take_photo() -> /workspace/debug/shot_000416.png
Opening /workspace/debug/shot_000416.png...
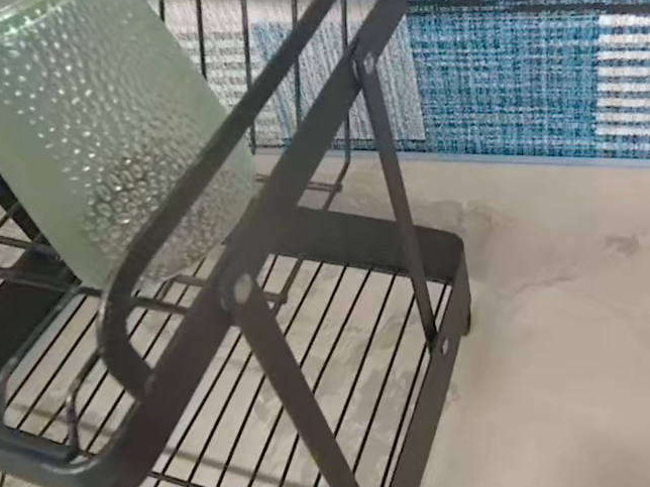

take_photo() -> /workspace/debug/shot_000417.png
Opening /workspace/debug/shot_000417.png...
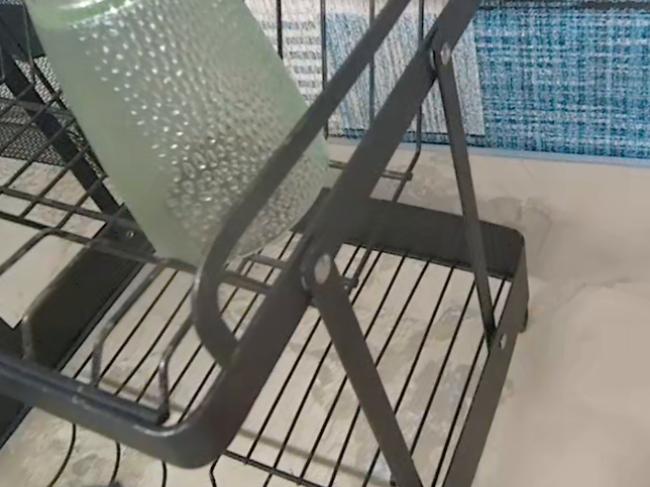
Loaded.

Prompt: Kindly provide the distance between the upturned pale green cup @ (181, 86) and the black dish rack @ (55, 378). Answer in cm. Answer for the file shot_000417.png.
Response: 8.5

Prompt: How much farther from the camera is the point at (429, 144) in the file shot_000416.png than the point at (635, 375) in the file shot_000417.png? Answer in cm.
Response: 17.9

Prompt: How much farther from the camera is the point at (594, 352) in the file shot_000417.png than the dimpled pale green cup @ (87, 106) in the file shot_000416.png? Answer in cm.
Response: 19.6

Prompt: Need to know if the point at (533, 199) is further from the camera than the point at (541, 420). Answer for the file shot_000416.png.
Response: yes

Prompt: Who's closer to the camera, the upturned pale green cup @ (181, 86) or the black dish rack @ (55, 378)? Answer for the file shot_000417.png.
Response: black dish rack

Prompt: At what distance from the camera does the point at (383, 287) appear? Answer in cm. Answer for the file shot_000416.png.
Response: 46.9

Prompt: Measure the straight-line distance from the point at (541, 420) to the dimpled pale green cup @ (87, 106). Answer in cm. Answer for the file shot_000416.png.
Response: 29.8

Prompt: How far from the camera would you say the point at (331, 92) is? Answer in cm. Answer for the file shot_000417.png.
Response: 18.6

